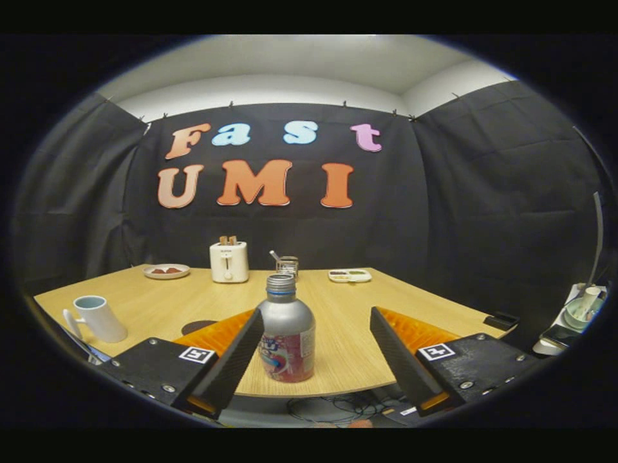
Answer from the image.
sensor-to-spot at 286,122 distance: 1117mm
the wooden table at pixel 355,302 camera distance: 662mm
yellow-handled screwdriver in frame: no
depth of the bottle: 226mm
